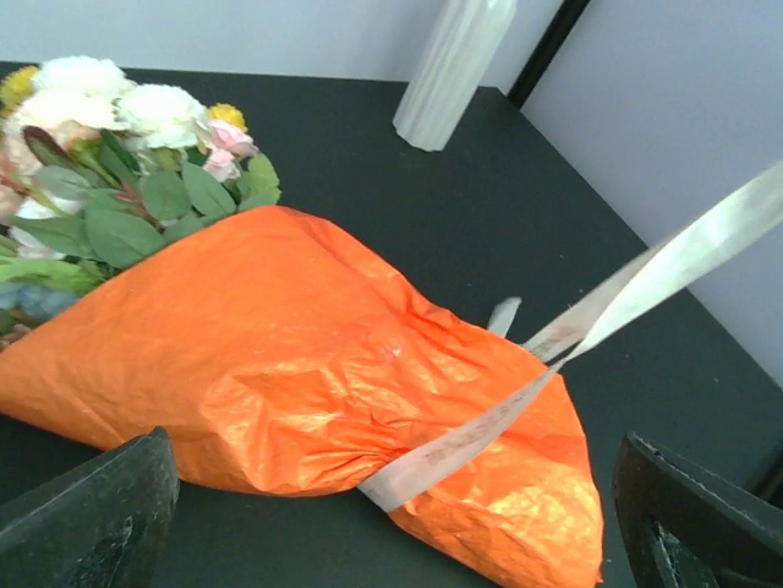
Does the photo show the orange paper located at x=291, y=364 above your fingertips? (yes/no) Yes
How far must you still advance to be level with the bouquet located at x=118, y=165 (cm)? 24.1
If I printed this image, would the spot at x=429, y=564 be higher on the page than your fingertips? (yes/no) No
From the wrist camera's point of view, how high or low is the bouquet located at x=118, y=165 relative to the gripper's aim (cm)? up by 1.5
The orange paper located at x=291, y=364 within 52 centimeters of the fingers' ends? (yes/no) Yes
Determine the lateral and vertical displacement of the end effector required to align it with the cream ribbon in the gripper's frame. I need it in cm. right by 16.2 / up by 1.0
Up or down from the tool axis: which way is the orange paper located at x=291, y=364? down
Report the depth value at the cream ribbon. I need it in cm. 22.2
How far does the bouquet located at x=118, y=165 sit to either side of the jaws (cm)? left by 18.3
